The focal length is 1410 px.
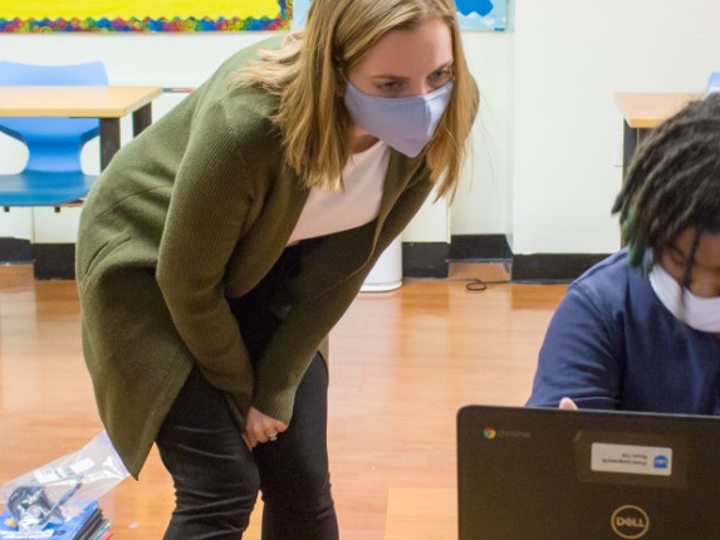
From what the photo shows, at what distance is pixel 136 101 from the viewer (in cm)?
432

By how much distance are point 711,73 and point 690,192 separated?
342 cm

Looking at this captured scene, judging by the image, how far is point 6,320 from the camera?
4.53 metres

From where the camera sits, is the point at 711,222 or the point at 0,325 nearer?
the point at 711,222

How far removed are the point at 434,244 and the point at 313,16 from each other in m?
3.34

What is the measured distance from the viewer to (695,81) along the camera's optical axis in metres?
4.83

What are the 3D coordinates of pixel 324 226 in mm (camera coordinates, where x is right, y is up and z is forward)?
(-46, 57, 1871)

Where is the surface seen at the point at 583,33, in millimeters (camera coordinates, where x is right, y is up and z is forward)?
(762, 808, 4761)

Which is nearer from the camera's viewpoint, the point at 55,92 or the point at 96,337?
the point at 96,337

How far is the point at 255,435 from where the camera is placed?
1.91 meters

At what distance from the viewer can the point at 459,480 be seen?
3.93 ft

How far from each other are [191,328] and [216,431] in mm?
155

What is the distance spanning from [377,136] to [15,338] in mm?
2831

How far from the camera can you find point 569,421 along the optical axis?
1147 millimetres

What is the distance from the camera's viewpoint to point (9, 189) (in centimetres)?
436

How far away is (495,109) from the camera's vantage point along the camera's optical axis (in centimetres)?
507

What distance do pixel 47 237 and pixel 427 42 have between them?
12.0 feet

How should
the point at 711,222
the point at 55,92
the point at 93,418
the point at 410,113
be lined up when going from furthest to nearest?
the point at 55,92 → the point at 93,418 → the point at 410,113 → the point at 711,222

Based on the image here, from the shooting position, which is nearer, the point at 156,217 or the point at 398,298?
the point at 156,217

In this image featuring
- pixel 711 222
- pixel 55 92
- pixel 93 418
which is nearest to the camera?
pixel 711 222

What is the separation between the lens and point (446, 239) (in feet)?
16.3

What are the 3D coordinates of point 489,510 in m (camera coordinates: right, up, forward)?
(0.11, -0.20, 1.20)

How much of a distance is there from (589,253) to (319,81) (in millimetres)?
3423
